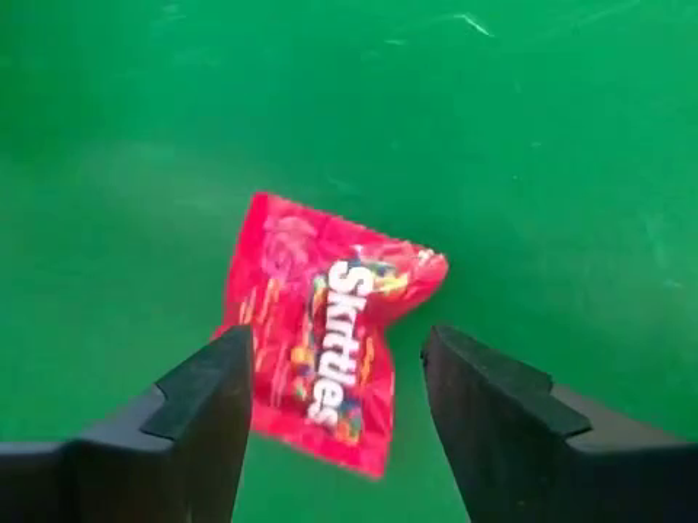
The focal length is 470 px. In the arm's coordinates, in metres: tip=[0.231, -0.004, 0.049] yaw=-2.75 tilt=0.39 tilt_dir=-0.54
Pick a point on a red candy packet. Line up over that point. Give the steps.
Red candy packet: pixel (327, 342)
Spot straight below the gripper: (364, 313)
Offset right in the picture ≈ -0.011 m
Offset up in the picture ≈ -0.009 m
Picture right, in the arm's axes = (cos(yaw), sin(yaw)) = (cos(-2.75), sin(-2.75)) = (-0.924, -0.382)
Picture up, in the arm's axes = (-sin(yaw), cos(yaw)) = (0.382, -0.924)
Move = offset right * picture right + offset up * picture up = -0.011 * (-0.924, -0.382) + (-0.009) * (0.382, -0.924) = (0.007, 0.013) m
Goal = tip + move = (0.231, -0.004) + (0.007, 0.013) = (0.238, 0.009) m
Distance to move = sqrt(0.007^2 + 0.013^2) = 0.015 m
Already lined up (within 0.02 m)? 0.015 < 0.02, so yes
